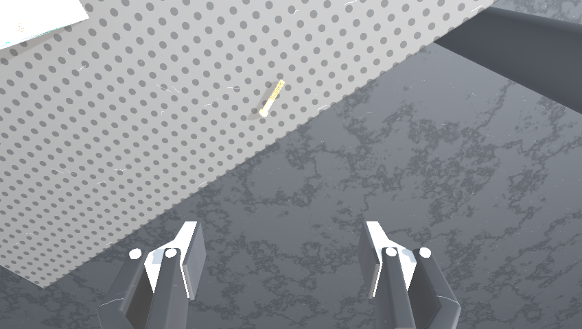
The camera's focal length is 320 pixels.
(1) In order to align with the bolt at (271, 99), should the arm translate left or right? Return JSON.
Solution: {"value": "left"}
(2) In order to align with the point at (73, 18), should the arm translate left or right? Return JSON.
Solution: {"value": "left"}
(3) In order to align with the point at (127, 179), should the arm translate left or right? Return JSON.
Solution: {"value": "left"}
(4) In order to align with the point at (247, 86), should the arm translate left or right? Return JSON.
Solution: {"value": "left"}
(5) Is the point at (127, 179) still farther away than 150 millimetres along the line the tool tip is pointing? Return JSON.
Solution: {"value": true}
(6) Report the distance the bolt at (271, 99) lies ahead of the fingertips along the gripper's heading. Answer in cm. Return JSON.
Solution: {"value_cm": 20.3}
